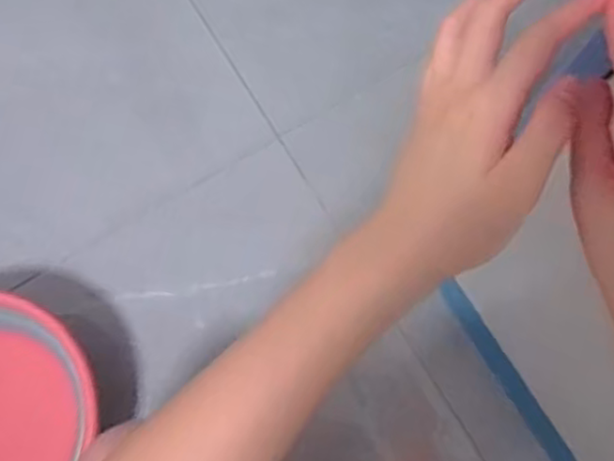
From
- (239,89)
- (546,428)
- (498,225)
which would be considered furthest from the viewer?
(239,89)

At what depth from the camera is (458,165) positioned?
11.33 inches

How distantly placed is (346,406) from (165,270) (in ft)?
0.89

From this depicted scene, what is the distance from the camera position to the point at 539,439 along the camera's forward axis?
0.80m

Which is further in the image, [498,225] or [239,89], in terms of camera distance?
[239,89]

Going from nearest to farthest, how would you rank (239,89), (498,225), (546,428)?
(498,225)
(546,428)
(239,89)

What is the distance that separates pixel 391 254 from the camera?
0.30 meters

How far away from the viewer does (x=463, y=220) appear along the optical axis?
11.47 inches

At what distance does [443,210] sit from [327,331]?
0.254 ft

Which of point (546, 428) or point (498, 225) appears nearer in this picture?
point (498, 225)

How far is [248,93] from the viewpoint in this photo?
2.969ft

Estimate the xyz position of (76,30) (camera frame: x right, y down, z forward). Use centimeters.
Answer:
(-33.6, -29.0, 97.9)

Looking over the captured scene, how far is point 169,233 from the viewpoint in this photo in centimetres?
90.0

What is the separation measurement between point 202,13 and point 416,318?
0.49m

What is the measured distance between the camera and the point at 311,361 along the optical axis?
333 mm

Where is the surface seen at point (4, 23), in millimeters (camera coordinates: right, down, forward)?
(-452, -308, 999)

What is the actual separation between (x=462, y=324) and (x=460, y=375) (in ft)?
0.18

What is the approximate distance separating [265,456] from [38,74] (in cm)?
80.1

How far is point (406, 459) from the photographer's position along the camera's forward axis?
834mm

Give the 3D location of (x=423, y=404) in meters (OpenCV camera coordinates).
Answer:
(0.130, 0.188, 0.830)

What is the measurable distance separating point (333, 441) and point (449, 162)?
601 millimetres

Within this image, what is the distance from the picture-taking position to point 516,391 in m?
0.81
